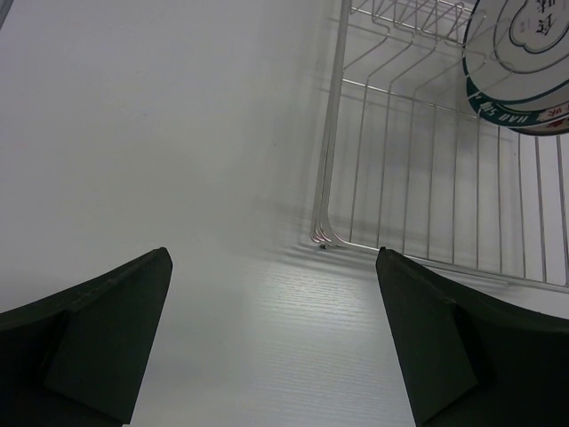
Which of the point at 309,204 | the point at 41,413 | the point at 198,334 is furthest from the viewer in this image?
the point at 309,204

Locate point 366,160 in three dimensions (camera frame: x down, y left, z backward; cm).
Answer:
(-6.2, -9.1, -40.3)

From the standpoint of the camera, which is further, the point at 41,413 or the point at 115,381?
the point at 115,381

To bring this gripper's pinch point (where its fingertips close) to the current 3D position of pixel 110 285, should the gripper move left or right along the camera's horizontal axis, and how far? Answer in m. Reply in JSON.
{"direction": "left", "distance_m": 0.045}

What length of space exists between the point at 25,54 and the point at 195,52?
0.556 feet

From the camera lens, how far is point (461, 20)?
496 millimetres

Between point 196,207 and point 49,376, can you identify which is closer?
point 49,376

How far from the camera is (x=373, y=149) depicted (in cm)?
40.9

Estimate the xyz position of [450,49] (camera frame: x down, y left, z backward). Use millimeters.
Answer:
(-227, -224, -476)

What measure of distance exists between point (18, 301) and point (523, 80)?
1.810 ft

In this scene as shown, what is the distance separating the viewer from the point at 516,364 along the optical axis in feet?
0.202

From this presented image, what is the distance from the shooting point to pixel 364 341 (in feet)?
1.148

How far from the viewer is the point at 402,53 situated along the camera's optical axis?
0.456m

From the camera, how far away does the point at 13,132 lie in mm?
332

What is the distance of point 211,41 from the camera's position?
0.401 meters

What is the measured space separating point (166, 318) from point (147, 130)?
19.0 cm

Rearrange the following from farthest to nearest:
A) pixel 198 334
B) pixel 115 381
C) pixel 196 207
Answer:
pixel 196 207 > pixel 198 334 > pixel 115 381

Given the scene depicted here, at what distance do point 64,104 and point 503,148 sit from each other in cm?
51.8

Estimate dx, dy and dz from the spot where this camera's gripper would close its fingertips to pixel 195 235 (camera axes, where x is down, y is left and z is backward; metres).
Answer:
(0.002, 0.084, -0.194)

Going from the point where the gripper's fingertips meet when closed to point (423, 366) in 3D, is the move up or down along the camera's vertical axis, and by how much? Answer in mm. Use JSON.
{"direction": "down", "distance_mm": 27}

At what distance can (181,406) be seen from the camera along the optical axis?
0.995 feet

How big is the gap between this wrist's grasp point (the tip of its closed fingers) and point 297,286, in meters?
0.209

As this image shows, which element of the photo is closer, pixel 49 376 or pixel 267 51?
pixel 49 376

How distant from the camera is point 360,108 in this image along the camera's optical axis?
42.0 cm

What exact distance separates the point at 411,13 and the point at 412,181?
9.58 inches

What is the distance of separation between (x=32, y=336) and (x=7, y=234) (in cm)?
31.3

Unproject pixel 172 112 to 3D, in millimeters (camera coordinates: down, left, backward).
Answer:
(-108, 123, -368)
